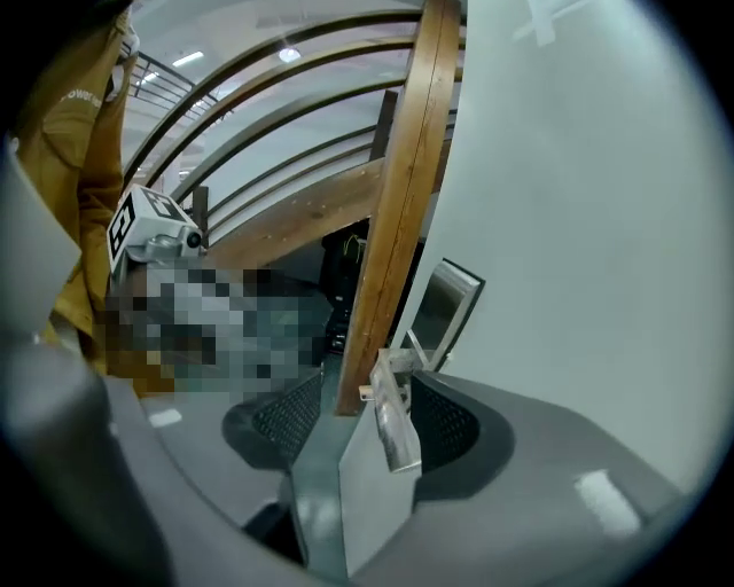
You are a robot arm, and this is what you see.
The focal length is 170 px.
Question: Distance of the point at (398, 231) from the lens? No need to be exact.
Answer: Approximately 53 cm.

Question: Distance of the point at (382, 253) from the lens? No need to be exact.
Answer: Approximately 56 cm.

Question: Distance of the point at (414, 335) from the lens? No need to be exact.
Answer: Approximately 22 cm.

